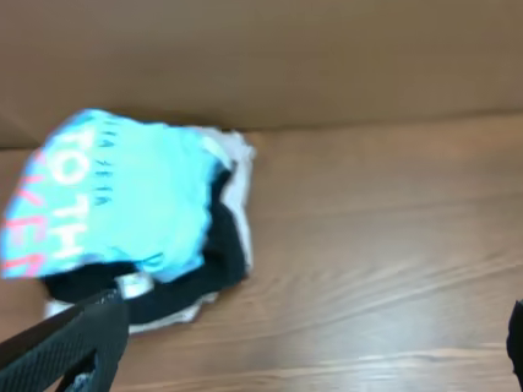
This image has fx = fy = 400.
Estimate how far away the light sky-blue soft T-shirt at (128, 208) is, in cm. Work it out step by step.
Physical size ~ 20.0 cm
Edges: (17, 186), (207, 224)
Apparent size = sqrt((207 - 17)**2 + (224 - 186)**2) = 194 px
Distance = focal length * physical size / apparent size = 400 * 20.0 / 194 = 41.2 cm
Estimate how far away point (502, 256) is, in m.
0.59
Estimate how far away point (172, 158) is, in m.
0.46
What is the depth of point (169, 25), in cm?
47.5
